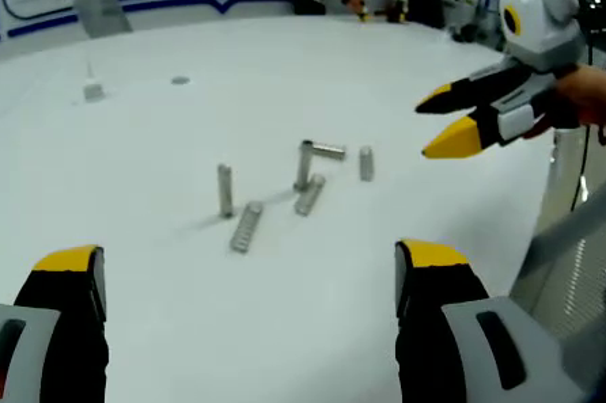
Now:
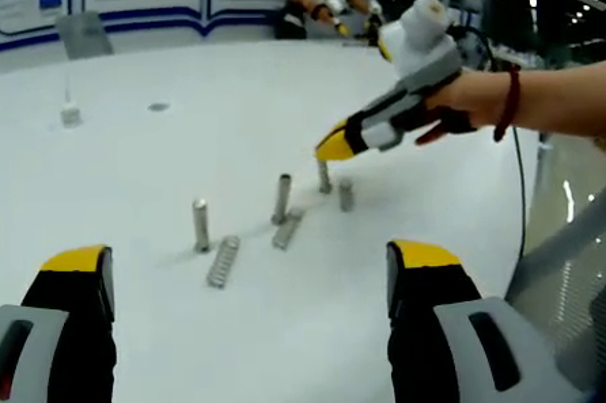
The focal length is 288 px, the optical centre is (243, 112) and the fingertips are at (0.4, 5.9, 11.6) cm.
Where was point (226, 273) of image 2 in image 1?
[249, 238]
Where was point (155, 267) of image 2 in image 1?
[177, 235]
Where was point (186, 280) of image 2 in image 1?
[209, 246]
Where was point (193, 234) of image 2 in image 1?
[217, 199]
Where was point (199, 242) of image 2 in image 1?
[222, 207]
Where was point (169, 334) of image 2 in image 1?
[190, 301]
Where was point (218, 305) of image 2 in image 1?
[239, 273]
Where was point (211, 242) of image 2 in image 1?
[234, 207]
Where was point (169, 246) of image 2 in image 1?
[191, 213]
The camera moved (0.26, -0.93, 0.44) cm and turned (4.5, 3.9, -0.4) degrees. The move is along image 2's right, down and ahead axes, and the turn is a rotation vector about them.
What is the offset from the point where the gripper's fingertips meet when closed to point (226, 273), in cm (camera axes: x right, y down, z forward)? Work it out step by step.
Same point in image 1: (249, 238)
Lens distortion: too large to triangulate
Estimated depth ≈ 22.1 cm
Right of the camera ≈ -1.4 cm
Down from the camera ≈ 13.9 cm
From the fingertips = (right, down, depth) - fingertips = (-1.4, 13.9, 22.1) - (0.4, 5.9, 11.6) = (-1.8, 8.0, 10.5) cm
Between the fingers? no
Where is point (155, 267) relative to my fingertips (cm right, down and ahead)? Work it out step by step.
Same point in image 1: (177, 235)
Lens distortion: too large to triangulate
Estimated depth ≈ 22.0 cm
Right of the camera ≈ -7.8 cm
Down from the camera ≈ 13.8 cm
From the fingertips = (right, down, depth) - fingertips = (-7.8, 13.8, 22.0) - (0.4, 5.9, 11.6) = (-8.2, 7.9, 10.4) cm
Between the fingers? no
